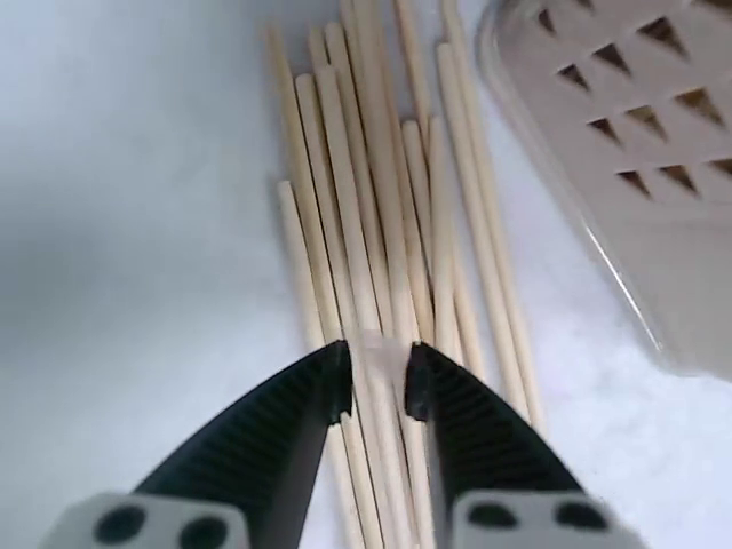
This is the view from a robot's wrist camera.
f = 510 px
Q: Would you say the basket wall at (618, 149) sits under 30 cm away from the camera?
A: Yes.
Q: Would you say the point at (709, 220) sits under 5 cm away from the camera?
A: No.
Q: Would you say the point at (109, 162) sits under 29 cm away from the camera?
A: Yes.
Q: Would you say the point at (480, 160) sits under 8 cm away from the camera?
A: No.
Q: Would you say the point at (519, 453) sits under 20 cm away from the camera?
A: Yes.
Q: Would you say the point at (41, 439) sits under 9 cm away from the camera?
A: No.
